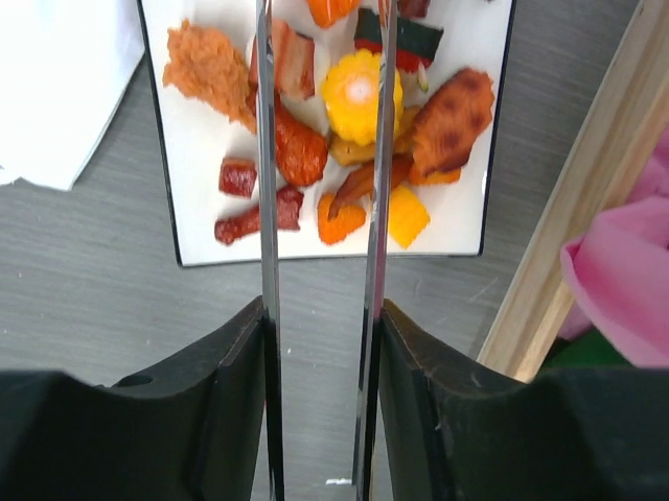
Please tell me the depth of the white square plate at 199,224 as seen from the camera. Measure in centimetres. ~27.3 cm.
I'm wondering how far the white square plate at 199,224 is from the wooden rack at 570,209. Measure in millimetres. ~254 mm.
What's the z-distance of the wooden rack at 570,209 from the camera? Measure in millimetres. ~282 mm.
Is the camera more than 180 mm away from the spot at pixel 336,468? Yes.
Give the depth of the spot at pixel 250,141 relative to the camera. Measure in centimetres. ~26.1 cm.
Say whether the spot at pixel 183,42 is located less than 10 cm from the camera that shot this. No.
